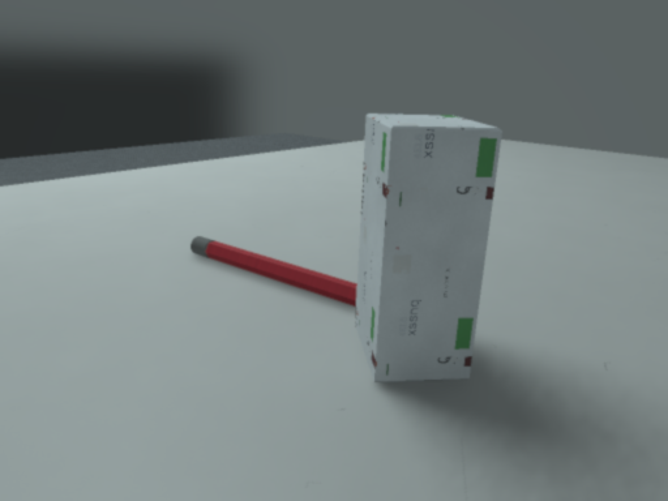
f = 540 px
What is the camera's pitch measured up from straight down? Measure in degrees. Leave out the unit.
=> 71
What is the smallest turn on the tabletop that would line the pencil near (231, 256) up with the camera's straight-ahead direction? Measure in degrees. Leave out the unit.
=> 55
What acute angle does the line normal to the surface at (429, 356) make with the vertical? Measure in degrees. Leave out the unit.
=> 90
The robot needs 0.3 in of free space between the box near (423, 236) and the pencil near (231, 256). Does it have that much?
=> Nope
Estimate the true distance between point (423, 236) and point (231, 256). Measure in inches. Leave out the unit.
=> 5.7
